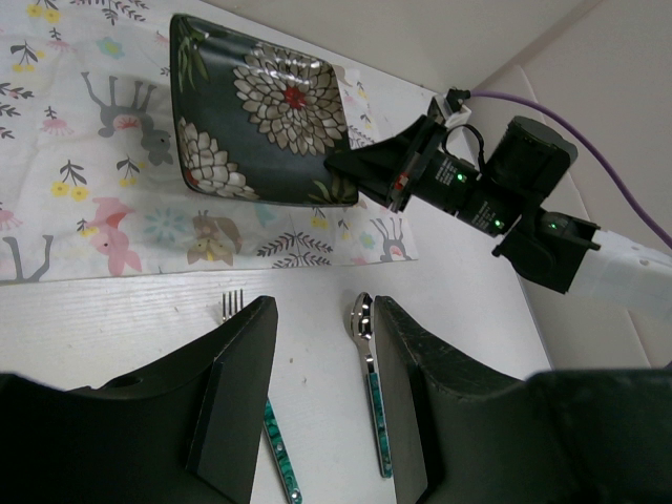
Looking down the gripper's axis, the fingertips are behind the plate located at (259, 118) by 0.290 metres.
Relative to the jaws, the side-to-side position of the animal-and-leaf patterned cloth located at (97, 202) is 0.212 metres to the left.
For alignment with the fork located at (232, 298), the direction of travel is left.
To line the gripper up with the plate, it needs to move 0.073 metres to the left.
